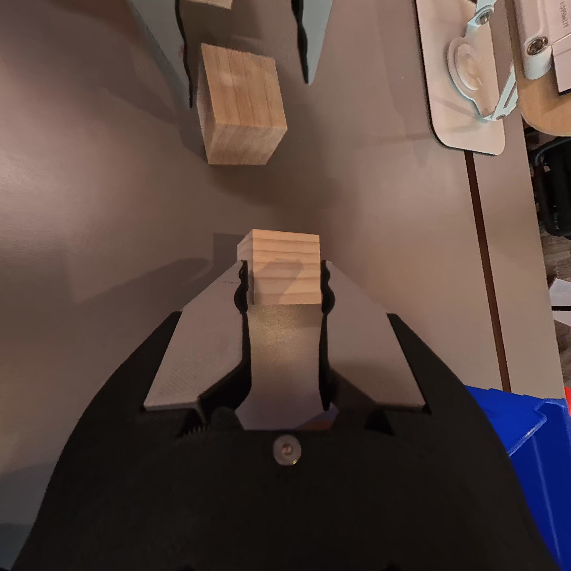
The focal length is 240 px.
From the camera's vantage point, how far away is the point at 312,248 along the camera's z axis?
0.564 ft

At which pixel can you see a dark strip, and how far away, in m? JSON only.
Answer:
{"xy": [485, 247], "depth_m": 0.345}

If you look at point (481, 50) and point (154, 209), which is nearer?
point (154, 209)

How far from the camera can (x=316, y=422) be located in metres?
0.223

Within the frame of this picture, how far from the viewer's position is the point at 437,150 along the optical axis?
0.315 meters

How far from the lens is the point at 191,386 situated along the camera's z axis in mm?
66

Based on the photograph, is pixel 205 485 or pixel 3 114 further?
pixel 3 114

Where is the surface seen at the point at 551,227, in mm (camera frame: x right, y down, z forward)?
(1381, -304, 1245)

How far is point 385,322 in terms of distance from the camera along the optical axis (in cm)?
8.9

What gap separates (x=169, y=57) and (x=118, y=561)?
198 mm

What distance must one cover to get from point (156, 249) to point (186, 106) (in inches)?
4.71

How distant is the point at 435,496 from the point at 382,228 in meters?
0.261

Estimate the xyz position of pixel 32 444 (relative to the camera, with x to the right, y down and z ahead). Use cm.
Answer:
(-15.5, 9.7, 14.7)

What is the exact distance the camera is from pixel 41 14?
0.524 ft

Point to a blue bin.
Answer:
(525, 448)

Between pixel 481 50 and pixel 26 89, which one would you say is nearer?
pixel 26 89

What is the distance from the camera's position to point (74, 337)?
0.516 ft

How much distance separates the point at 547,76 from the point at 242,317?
12.95 inches

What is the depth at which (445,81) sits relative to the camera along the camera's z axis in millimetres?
323
